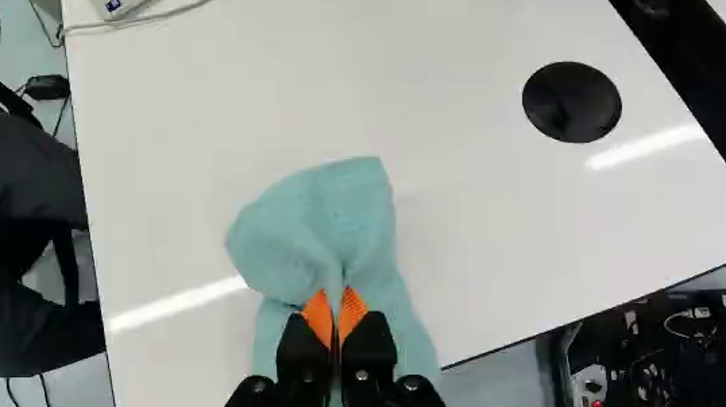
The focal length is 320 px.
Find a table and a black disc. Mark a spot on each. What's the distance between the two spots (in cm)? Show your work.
Table: pixel (470, 262), depth ≈ 28.7 cm
Black disc: pixel (574, 103), depth ≈ 30.7 cm
Gap across the image ≈ 18.8 cm
Depth gap = 30.7 - 28.7 = 2.0 cm
Distance = √(gap across the image² + depth gap²) = √(18.8² + 2.0²) = 18.9 cm
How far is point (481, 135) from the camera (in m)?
0.313
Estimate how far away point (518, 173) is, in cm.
30.0
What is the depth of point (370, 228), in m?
0.211
